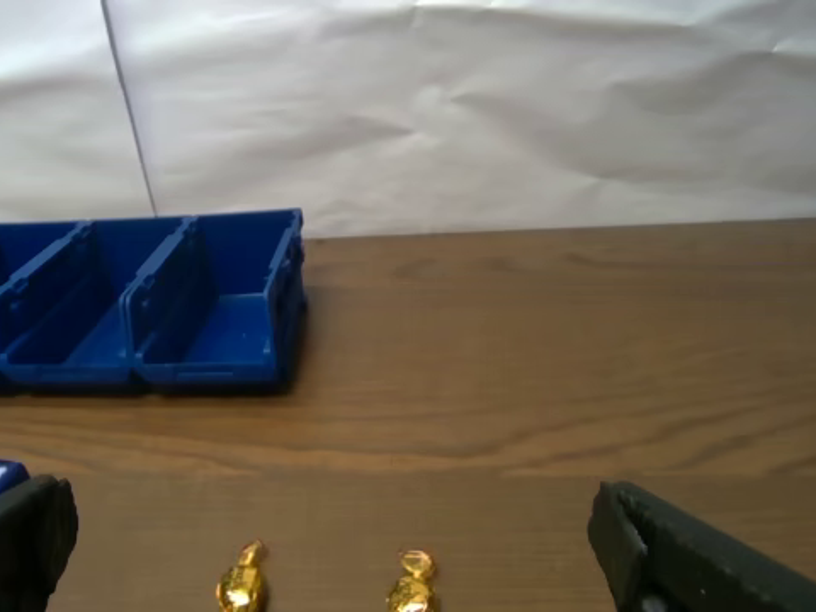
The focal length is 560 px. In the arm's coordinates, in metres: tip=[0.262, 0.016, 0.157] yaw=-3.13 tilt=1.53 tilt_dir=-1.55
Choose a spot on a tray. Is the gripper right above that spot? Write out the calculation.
Tray: pixel (286, 289)
Where the gripper would land: below the image
Offset right in the image ≈ -0.055 m
Offset up in the image ≈ 0.284 m
Image right, in the arm's axes = (cos(yaw), sin(yaw)) = (cos(-3.13), sin(-3.13)) = (-1.000, -0.012)
Image up, in the arm's axes = (-sin(yaw), cos(yaw)) = (0.012, -1.000)
Move = offset right × image right + offset up × image up = -0.055 × (-1.000, -0.012) + 0.284 × (0.012, -1.000) = (0.058, -0.283) m
Target = tip + move = (0.262, 0.016) + (0.058, -0.283) = (0.320, -0.267) m
Length of the move = √(0.058² + (-0.283)²) = 0.289 m
Lined up (within 0.02 m)? 0.289 ≥ 0.02, so no
